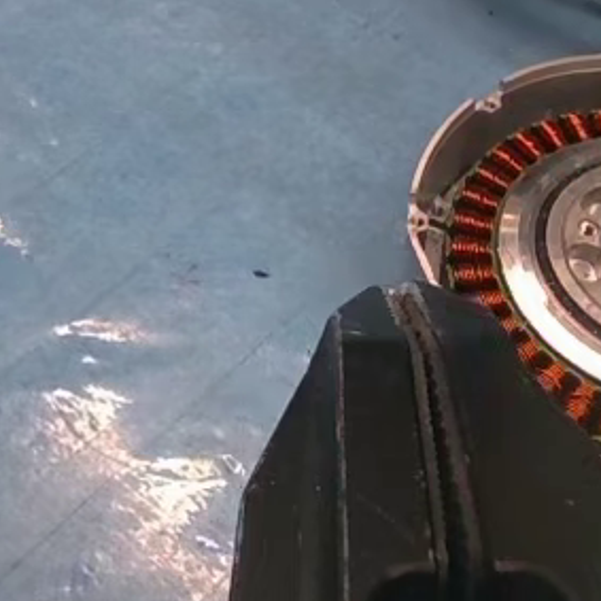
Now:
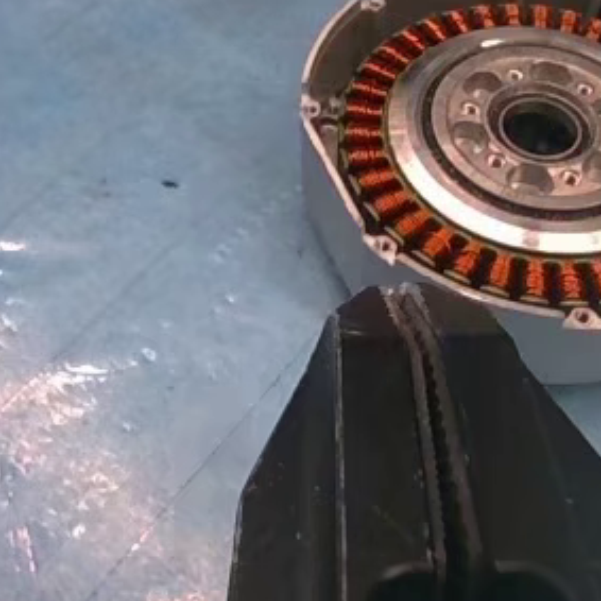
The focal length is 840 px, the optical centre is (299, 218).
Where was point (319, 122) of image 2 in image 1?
[425, 230]
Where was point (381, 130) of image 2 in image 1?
[490, 246]
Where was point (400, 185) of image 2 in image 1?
[508, 311]
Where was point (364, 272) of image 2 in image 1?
hidden
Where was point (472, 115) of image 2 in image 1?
[590, 237]
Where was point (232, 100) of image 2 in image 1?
[330, 186]
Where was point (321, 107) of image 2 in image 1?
[427, 212]
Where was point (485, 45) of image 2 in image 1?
out of view
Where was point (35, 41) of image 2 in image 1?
[133, 109]
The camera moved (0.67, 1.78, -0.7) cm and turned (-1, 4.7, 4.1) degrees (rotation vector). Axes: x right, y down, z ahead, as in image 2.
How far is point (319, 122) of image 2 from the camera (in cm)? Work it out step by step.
Same point in image 1: (425, 230)
Lens distortion: small
With the camera's turn undone = (425, 230) rotated by (1, -4.7, -4.1) degrees = (355, 209)
Parallax in y = 209 - 122 = 87 px
Pixels from centre = 209 - 218 = -9 px
Depth = (focal length * move down - pixels from centre * move ahead) / parallax = (840 * 1.78 - (-9) * (-0.7)) / 87 = (1495.2 - 6.3) / 87 = 1488.9 / 87 = 17.1 cm
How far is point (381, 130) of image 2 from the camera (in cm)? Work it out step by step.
Same point in image 1: (490, 246)
Lens distortion: small
With the camera's turn undone = (490, 246) rotated by (1, -4.7, -4.1) degrees = (420, 220)
Parallax in y = 220 - 130 = 90 px
Pixels from centre = 220 - 218 = 2 px
Depth = (focal length * move down - pixels from centre * move ahead) / parallax = (840 * 1.78 - 2 * (-0.7)) / 90 = (1495.2 - (-1.4)) / 90 = 1496.6 / 90 = 16.6 cm
